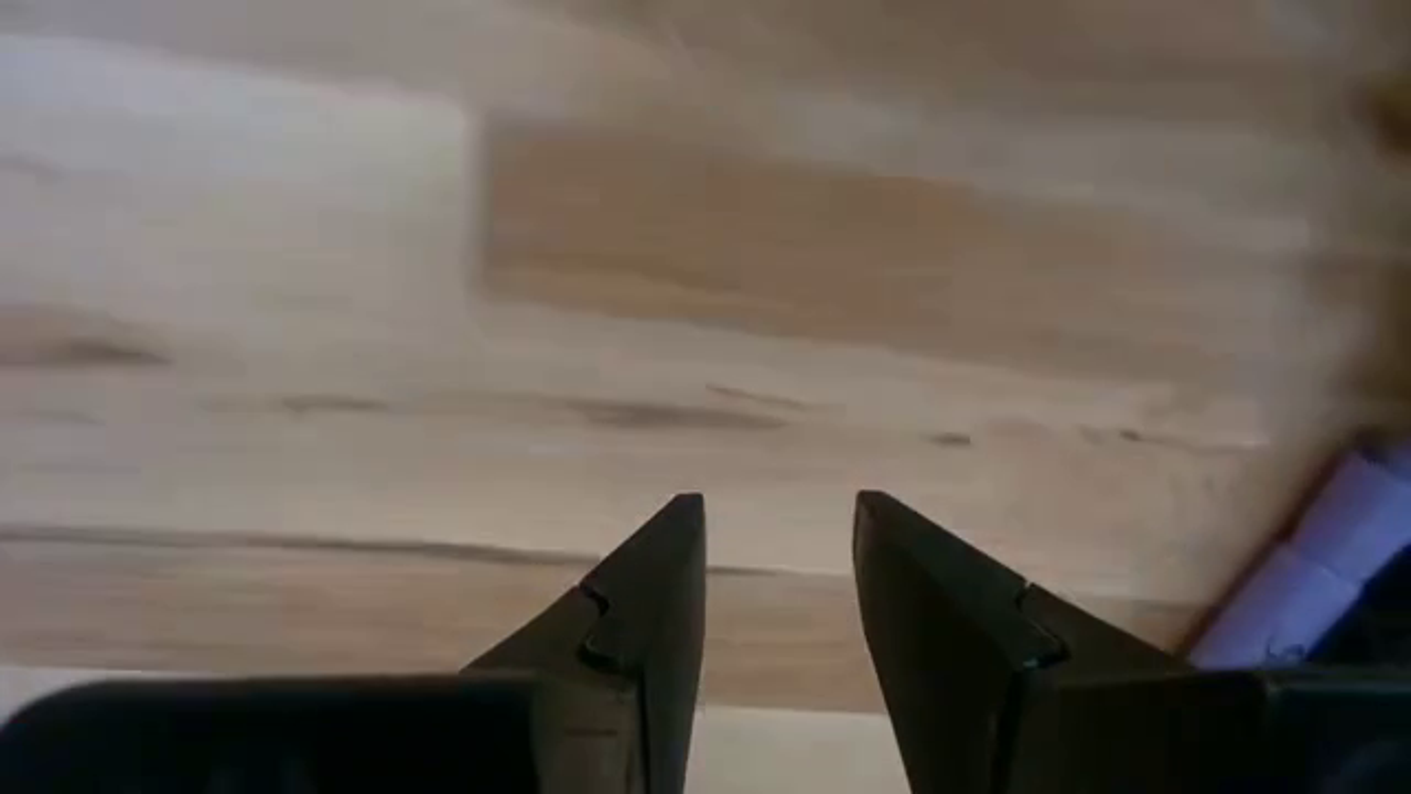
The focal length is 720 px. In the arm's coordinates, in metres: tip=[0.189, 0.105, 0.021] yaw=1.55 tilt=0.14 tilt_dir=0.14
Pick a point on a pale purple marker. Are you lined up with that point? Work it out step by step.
Pale purple marker: pixel (1301, 592)
Spot straight below the gripper: (768, 395)
Error right in the picture ≈ 0.124 m
Error up in the picture ≈ -0.048 m
Picture right, in the arm's axes = (cos(yaw), sin(yaw)) = (cos(1.55), sin(1.55)) = (0.021, 1.000)
Picture up, in the arm's axes = (-sin(yaw), cos(yaw)) = (-1.000, 0.021)
Move = error right × picture right + error up × picture up = 0.124 × (0.021, 1.000) + (-0.048) × (-1.000, 0.021) = (0.051, 0.123) m
New position = tip + move = (0.189, 0.105) + (0.051, 0.123) = (0.240, 0.228) m
Length of the move = √(0.051² + 0.123²) = 0.133 m
Lined up (within 0.02 m)? 0.133 ≥ 0.02, so no
